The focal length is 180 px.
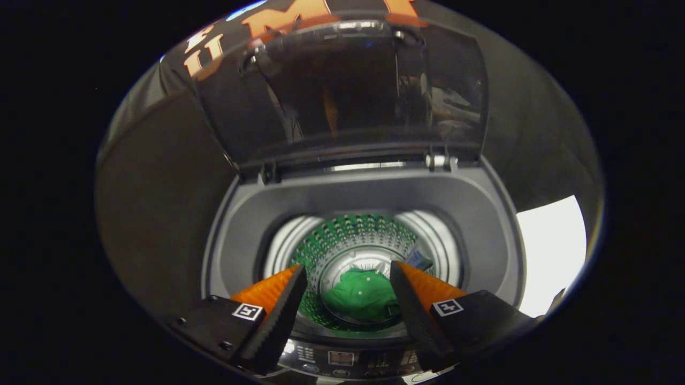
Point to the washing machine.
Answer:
[364,198]

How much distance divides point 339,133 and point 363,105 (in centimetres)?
6.9

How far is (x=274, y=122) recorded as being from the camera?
0.835ft

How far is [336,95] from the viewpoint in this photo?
22.5 centimetres

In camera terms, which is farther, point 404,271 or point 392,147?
point 392,147

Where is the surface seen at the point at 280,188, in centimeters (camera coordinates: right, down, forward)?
(-9.7, -1.9, 24.0)

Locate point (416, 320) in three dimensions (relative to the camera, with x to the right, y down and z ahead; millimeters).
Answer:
(38, 76, 68)

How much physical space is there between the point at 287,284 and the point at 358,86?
0.960 ft

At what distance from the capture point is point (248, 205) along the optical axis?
0.759 feet

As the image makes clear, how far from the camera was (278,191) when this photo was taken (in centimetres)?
24.4

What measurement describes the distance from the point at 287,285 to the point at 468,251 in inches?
8.96

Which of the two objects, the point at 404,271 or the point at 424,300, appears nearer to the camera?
the point at 424,300

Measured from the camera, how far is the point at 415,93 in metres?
0.21

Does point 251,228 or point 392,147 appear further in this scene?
point 392,147

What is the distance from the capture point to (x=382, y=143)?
0.952 feet

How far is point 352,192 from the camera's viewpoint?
24.2 cm

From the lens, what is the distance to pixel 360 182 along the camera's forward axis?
22.5cm

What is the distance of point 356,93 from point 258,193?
0.751ft
